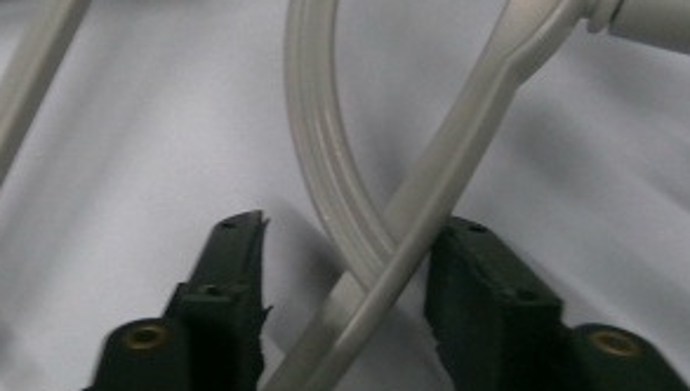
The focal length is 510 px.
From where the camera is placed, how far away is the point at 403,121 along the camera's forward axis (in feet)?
0.406

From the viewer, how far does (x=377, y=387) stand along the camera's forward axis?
107mm

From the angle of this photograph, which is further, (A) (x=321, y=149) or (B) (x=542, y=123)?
(B) (x=542, y=123)

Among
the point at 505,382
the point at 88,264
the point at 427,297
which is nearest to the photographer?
the point at 505,382

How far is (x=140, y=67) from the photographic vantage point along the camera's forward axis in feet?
0.435

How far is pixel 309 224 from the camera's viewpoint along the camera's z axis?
11.8 cm

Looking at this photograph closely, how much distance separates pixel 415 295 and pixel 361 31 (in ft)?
0.224

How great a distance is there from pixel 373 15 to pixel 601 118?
59 millimetres

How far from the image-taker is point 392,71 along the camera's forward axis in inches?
5.03

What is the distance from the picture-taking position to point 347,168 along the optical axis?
0.263ft

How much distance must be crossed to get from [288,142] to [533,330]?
0.245 ft

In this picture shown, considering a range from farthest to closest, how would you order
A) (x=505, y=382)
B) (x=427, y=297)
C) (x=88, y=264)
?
(x=88, y=264) > (x=427, y=297) > (x=505, y=382)

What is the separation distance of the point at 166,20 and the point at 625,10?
0.108 metres

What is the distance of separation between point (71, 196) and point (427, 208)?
9.2 cm

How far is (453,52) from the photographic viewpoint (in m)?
0.128

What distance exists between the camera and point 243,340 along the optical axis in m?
0.070

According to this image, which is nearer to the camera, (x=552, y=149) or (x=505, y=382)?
(x=505, y=382)

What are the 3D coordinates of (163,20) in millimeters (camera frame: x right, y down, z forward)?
(-49, -48, 136)

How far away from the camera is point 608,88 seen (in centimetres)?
12.3

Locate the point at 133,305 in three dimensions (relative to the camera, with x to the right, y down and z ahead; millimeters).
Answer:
(-49, 25, 114)

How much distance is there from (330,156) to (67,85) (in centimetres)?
9.2

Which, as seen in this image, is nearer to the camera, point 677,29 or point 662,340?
point 677,29

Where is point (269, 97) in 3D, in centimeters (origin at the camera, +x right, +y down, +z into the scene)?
(-1.9, -2.4, 12.8)
